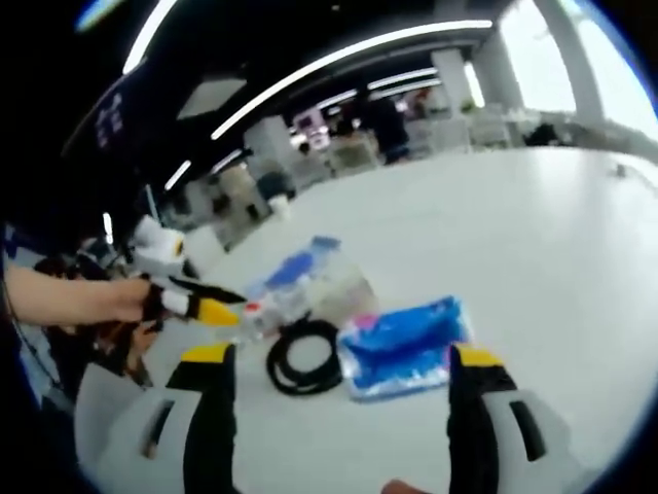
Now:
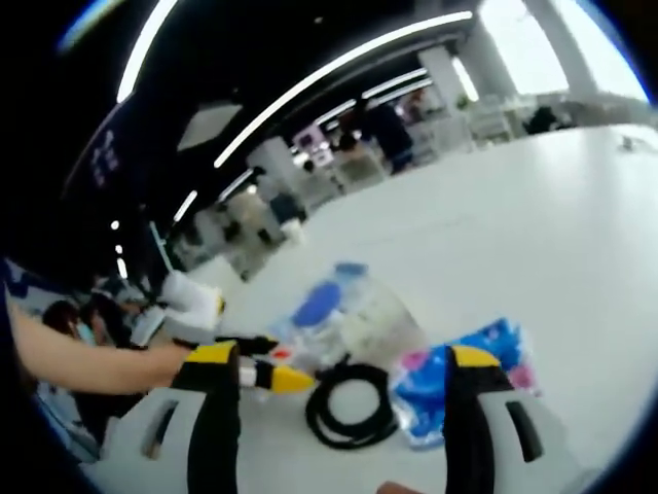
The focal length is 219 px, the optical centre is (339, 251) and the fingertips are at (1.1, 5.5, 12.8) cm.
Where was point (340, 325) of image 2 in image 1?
[306, 288]
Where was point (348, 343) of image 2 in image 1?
[310, 302]
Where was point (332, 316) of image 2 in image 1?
[301, 280]
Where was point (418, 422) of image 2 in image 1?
[362, 375]
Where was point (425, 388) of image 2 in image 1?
[371, 345]
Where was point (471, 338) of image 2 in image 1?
[420, 309]
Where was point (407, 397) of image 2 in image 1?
[354, 351]
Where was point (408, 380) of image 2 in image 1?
[357, 336]
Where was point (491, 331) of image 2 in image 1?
[439, 306]
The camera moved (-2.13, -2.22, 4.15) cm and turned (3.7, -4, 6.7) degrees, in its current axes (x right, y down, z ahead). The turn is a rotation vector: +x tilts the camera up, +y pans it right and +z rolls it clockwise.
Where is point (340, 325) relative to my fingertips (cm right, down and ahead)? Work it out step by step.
In image 1: (306, 288)
Lens distortion: too large to triangulate
Depth ≈ 31.1 cm
Right of the camera ≈ 0.2 cm
Down from the camera ≈ 11.0 cm
Offset = (right, down, depth) - fingertips = (0.2, 11.0, 31.1) - (1.1, 5.5, 12.8) = (-0.9, 5.5, 18.3) cm
If I closed now, would that point be between the fingertips? no
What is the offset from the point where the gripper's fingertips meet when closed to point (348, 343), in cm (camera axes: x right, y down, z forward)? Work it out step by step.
In image 1: (310, 302)
Lens distortion: too large to triangulate
Depth ≈ 23.4 cm
Right of the camera ≈ 1.0 cm
Down from the camera ≈ 10.5 cm
Offset = (right, down, depth) - fingertips = (1.0, 10.5, 23.4) - (1.1, 5.5, 12.8) = (-0.1, 5.0, 10.6) cm
If I closed now, would that point be between the fingertips? no
